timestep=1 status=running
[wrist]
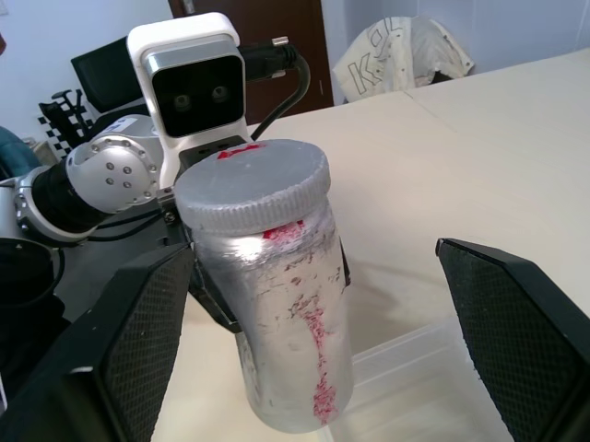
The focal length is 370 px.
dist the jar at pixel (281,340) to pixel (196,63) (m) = 0.117
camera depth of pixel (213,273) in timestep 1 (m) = 0.110
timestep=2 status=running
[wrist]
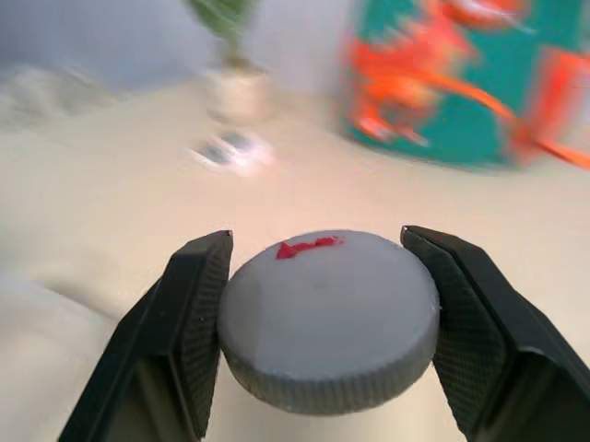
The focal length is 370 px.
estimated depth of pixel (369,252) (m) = 0.084
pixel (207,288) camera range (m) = 0.074
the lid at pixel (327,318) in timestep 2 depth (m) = 0.069
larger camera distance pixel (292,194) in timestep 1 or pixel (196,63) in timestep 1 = pixel (196,63) in timestep 1
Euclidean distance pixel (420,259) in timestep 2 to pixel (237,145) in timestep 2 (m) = 0.404
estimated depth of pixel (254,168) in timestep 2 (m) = 0.447
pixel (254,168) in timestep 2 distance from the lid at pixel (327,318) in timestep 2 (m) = 0.390
